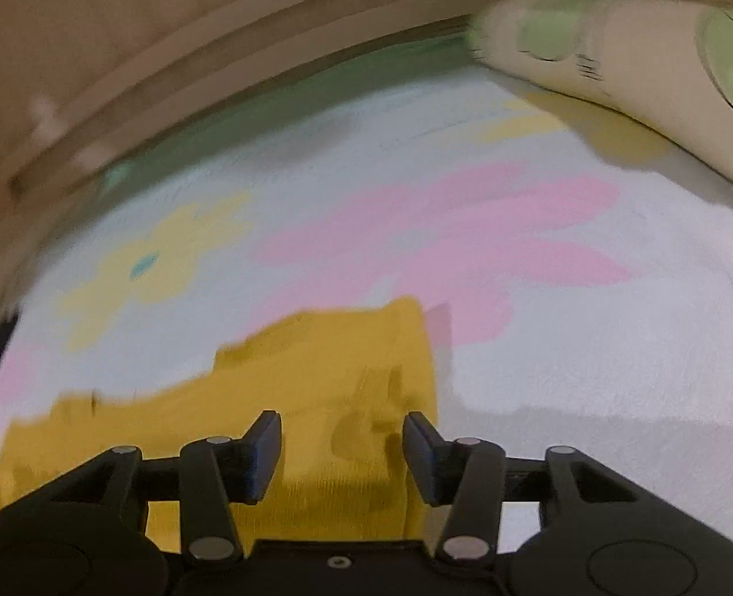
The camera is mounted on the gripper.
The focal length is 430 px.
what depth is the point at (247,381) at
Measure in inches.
9.1 in.
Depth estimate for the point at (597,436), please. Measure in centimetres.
16.5 cm.
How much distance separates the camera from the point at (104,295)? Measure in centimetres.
47.3 cm.
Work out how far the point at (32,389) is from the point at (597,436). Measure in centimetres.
53.8 cm.
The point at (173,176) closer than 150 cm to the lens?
Yes.
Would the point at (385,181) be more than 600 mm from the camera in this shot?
No.
